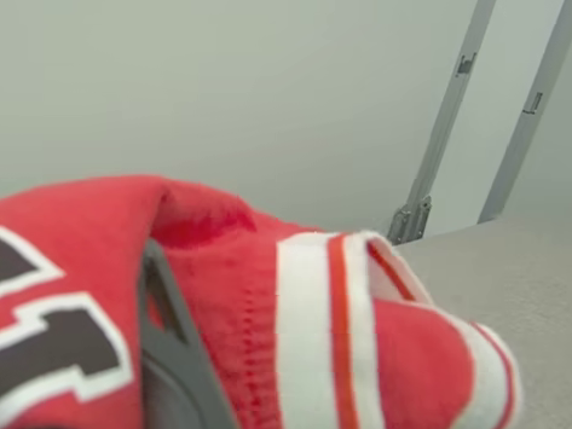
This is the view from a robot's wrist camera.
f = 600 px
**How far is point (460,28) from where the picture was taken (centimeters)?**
106.7 cm.

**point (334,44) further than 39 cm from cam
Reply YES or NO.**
YES.

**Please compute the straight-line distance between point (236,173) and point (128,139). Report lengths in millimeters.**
200 mm.

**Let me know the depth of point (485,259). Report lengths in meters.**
0.658 m.

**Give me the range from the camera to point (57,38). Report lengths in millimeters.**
538 mm.

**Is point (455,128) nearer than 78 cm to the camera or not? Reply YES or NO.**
NO.

